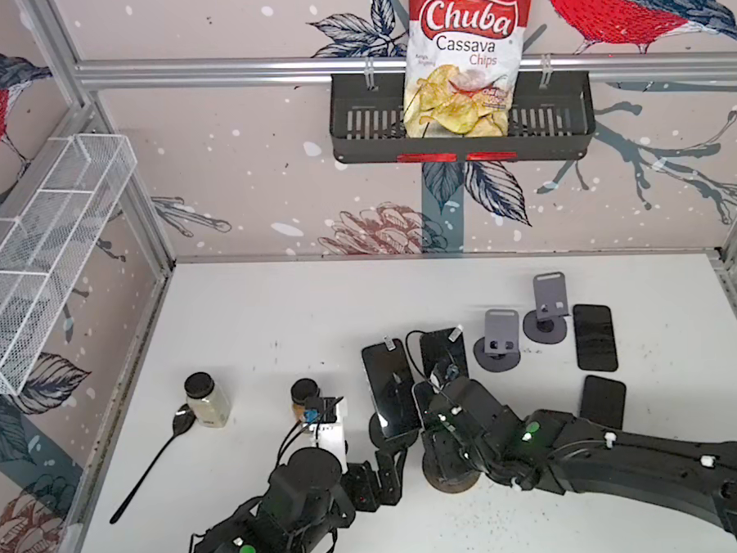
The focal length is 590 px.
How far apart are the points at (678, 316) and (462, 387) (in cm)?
64.4
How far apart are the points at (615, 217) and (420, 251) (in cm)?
40.9
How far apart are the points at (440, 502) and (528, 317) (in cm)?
39.9
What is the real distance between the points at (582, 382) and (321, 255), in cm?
60.2
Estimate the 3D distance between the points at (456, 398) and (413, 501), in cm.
30.5
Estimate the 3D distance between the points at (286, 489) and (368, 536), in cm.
34.2
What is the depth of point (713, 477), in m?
0.50
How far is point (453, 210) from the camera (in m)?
1.21
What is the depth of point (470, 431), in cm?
67.7
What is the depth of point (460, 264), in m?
1.27
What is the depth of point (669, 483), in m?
0.52
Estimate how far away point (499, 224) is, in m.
1.23
